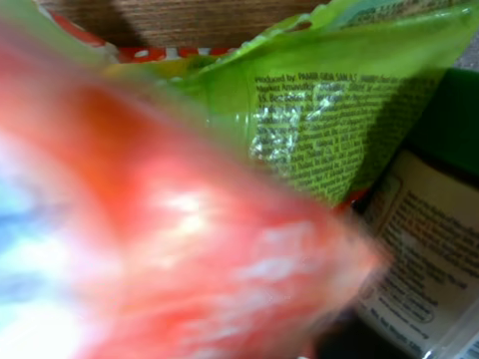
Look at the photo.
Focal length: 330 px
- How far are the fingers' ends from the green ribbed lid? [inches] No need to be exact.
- Approximately 3 inches.
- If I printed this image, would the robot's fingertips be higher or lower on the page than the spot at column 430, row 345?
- In the image, the robot's fingertips appear higher than the spot at column 430, row 345.
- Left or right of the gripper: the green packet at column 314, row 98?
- I'm going with right.
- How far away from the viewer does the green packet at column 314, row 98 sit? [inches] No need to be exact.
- It's 3 inches away.
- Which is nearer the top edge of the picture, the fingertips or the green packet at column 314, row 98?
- The green packet at column 314, row 98 is closer to the top edge than the fingertips.
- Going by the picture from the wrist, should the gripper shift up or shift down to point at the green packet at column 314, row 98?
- Needs to go up.
